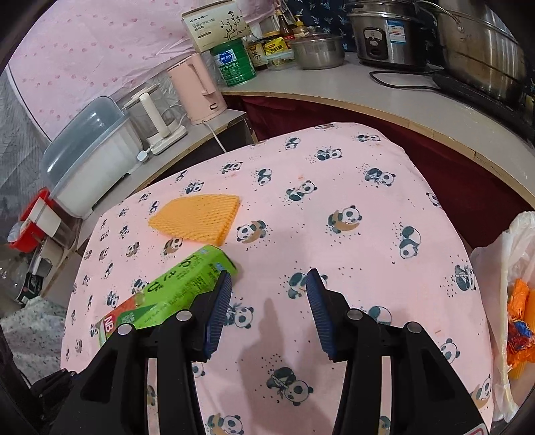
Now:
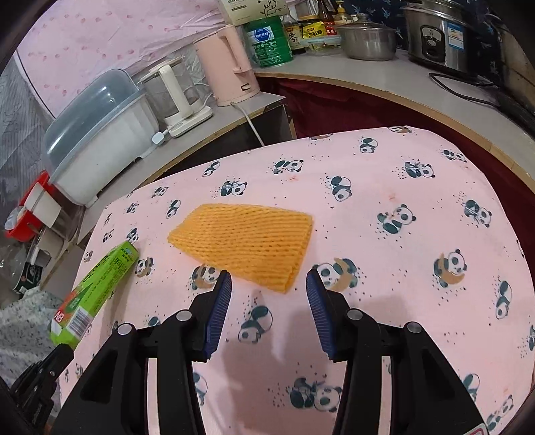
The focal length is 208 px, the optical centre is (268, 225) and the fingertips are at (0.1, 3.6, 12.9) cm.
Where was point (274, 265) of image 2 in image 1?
[211, 229]
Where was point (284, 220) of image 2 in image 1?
[220, 200]
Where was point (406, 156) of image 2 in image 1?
[320, 145]
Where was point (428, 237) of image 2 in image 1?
[325, 200]
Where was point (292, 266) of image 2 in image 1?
[222, 228]
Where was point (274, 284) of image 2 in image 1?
[209, 240]
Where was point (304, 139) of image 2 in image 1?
[247, 146]
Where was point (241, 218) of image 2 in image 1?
[195, 204]
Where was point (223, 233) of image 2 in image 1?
[184, 215]
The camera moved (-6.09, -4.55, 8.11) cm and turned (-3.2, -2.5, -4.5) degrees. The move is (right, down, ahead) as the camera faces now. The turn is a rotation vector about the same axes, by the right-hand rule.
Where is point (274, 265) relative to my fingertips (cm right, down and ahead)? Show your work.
Same point in image 1: (211, 229)
Lens distortion: small
Without the rotation = (211, 229) rotated by (3.2, 2.5, 4.5) degrees = (221, 213)
Disparity in x = 221 - 274 = -53 px
Pixels from centre = 221 - 268 = -47 px
Depth = (focal length · move right - pixels from centre · move ahead) / disparity = (208 · (-6.09) - (-47) · 8.11) / (-53) = (-1266.72 - (-381.17)) / (-53) = -885.55 / (-53) = 16.7 cm
Right of the camera = (x - centre x) · depth / focal length = (274 - 268) · 16.7 / 208 = 0.5 cm
Down from the camera = (y - centre y) · depth / focal length = (265 - 225) · 16.7 / 208 = 3.2 cm
From the fingertips = (right, down, depth) - fingertips = (0.5, 3.2, 16.7) - (0.1, 3.6, 12.9) = (0.4, -0.4, 3.8) cm
Between the fingers? no
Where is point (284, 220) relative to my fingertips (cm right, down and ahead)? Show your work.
Same point in image 1: (220, 200)
Lens distortion: small
Without the rotation = (220, 200) rotated by (3.2, 2.5, 4.5) degrees = (232, 185)
Disparity in x = 232 - 284 = -52 px
Pixels from centre = 232 - 268 = -36 px
Depth = (focal length · move right - pixels from centre · move ahead) / disparity = (208 · (-6.09) - (-36) · 8.11) / (-52) = (-1266.72 - (-291.96)) / (-52) = -974.76 / (-52) = 18.7 cm
Right of the camera = (x - centre x) · depth / focal length = (284 - 268) · 18.7 / 208 = 1.4 cm
Down from the camera = (y - centre y) · depth / focal length = (220 - 225) · 18.7 / 208 = -0.4 cm
From the fingertips = (right, down, depth) - fingertips = (1.4, -0.4, 18.7) - (0.1, 3.6, 12.9) = (1.3, -4.0, 5.8) cm
Between the fingers? no
